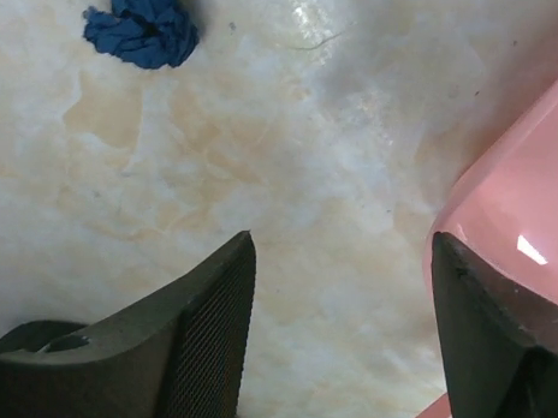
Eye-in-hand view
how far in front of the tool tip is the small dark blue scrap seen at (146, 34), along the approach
4.9 cm

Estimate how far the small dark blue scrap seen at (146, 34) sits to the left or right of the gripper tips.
left 5.8 cm

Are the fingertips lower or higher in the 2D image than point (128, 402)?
higher

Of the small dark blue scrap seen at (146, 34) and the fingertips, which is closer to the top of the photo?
the small dark blue scrap seen at (146, 34)

